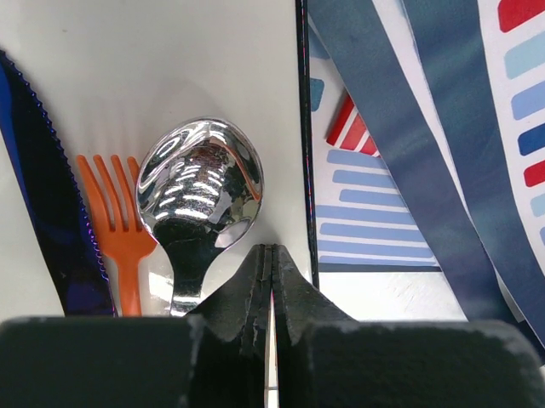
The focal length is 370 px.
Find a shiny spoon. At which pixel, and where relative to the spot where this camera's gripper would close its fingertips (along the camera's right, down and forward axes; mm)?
[200, 182], offset (-24, -23, -27)

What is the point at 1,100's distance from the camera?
0.370 feet

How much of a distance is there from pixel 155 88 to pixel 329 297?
4.94 inches

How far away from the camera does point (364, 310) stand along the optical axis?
189 mm

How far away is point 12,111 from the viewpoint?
4.50 inches

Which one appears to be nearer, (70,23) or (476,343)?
(476,343)

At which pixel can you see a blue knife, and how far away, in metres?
(37,171), 0.124 metres

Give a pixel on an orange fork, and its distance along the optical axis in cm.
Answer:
[114,222], 13.7 cm

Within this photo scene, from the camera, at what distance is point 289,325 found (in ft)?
0.22

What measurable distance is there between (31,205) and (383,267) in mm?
154

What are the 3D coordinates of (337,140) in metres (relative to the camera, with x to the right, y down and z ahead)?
(0.025, -0.025, 0.141)

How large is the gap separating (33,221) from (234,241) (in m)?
0.08

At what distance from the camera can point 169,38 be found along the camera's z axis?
0.11m

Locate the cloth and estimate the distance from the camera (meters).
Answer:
(455,171), 0.150 meters

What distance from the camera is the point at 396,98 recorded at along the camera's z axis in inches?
5.19

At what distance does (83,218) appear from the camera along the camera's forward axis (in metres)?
0.13

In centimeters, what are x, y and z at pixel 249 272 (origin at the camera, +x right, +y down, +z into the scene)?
(-0.7, 2.0, 10.6)

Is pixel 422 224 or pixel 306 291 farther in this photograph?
pixel 422 224

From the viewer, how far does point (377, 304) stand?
0.19 meters

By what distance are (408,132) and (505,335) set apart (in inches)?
4.80

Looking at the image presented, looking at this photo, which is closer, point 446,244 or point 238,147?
point 238,147
